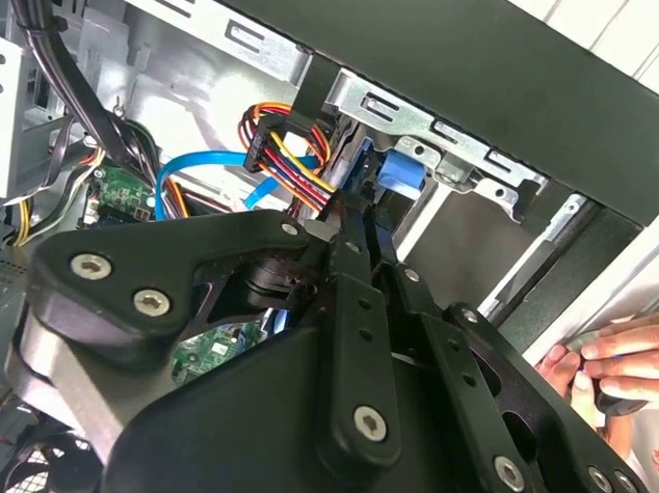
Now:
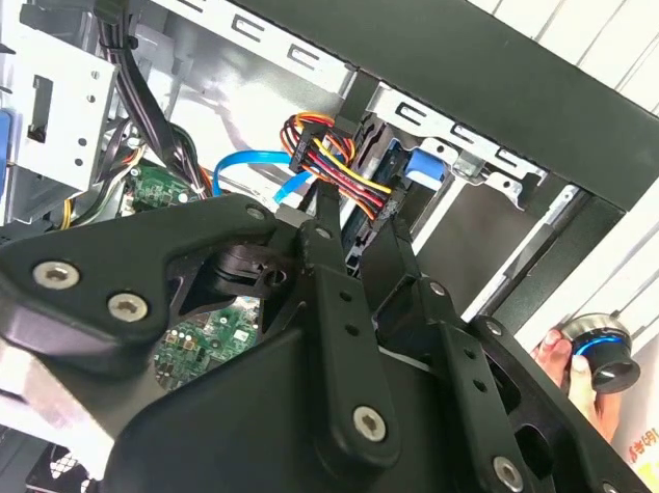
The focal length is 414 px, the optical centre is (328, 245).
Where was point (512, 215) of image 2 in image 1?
[509, 229]
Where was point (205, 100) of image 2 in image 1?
[174, 95]
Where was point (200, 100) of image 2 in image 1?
[168, 95]
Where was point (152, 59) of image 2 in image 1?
[103, 48]
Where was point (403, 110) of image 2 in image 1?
[371, 102]
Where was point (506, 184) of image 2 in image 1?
[499, 192]
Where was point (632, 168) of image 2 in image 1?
[652, 175]
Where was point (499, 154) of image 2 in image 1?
[489, 156]
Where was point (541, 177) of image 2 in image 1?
[540, 185]
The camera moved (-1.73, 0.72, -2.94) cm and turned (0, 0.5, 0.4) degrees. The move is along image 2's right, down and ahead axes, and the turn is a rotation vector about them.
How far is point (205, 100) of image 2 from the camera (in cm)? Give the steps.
Match in image 1: (174, 95)
Lens distortion: small
Without the rotation = (174, 95) rotated by (0, -0.5, -0.4) degrees = (169, 96)
Shift in x = 169 - 205 = -36 px
Pixels from centre = 169 - 328 = -159 px
Depth = (focal length × move right - pixels from centre × move ahead) / shift = (414 × (-1.73) - (-159) × (-2.94)) / (-36) = (-716.22 - 467.46) / (-36) = -1183.68 / (-36) = 32.9 cm
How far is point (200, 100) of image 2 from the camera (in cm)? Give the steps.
Match in image 1: (168, 95)
Lens distortion: small
Without the rotation = (168, 95) rotated by (0, -0.5, -0.4) degrees = (163, 96)
Shift in x = 163 - 200 = -37 px
Pixels from centre = 163 - 328 = -165 px
Depth = (focal length × move right - pixels from centre × move ahead) / shift = (414 × (-1.73) - (-165) × (-2.94)) / (-37) = (-716.22 - 485.1) / (-37) = -1201.32 / (-37) = 32.5 cm
